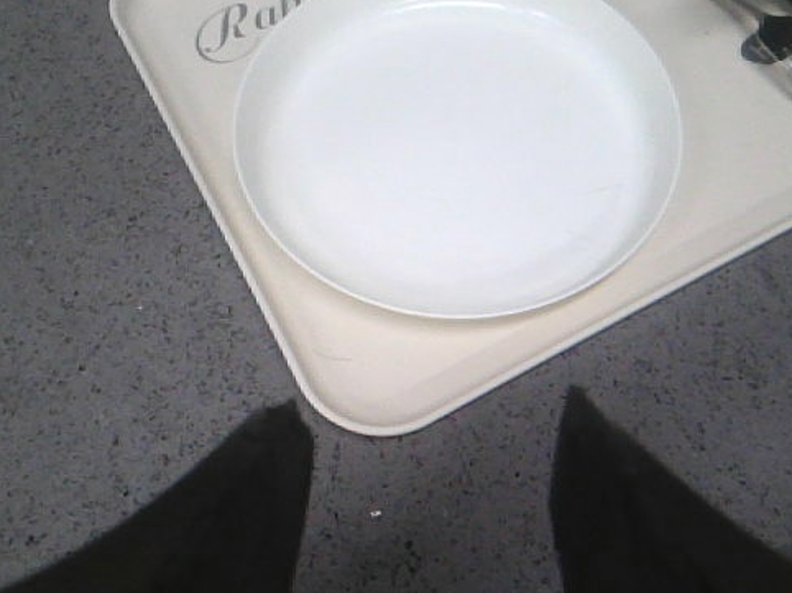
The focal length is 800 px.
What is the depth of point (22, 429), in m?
0.295
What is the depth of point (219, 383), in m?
0.303
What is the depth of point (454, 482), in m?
0.286
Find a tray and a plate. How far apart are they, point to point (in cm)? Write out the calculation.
Tray: pixel (194, 5), depth ≈ 38.9 cm
Plate: pixel (457, 132), depth ≈ 35.2 cm
Difference across the image ≈ 14.2 cm
Depth difference = 38.9 − 35.2 = 3.7 cm
Total distance = √(difference across the image² + depth difference²) = √(14.2² + 3.7²) = 14.7 cm
